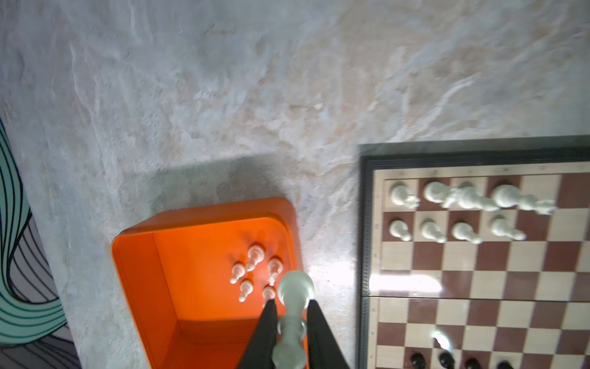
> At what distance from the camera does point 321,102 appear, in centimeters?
21.3
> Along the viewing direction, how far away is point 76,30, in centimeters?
22.4
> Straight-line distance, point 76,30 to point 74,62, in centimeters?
3.1
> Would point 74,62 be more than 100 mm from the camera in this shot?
Yes.
